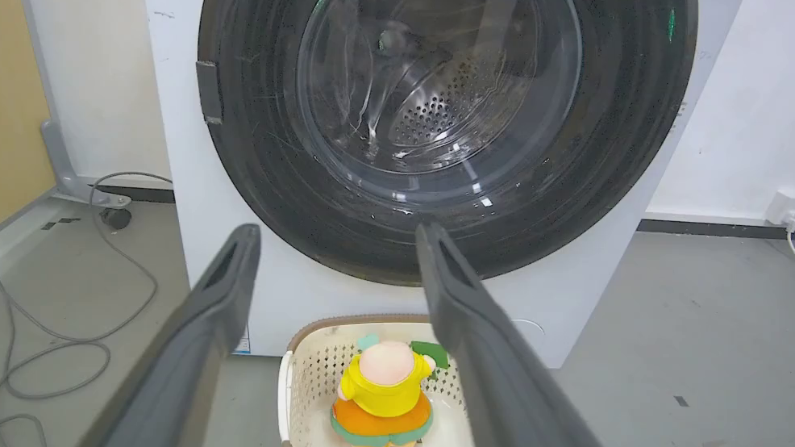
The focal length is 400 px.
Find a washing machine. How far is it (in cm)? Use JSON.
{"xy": [448, 77], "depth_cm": 48.4}
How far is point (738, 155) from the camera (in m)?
1.021
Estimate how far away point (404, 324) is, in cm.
59.3
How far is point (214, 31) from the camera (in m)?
0.380
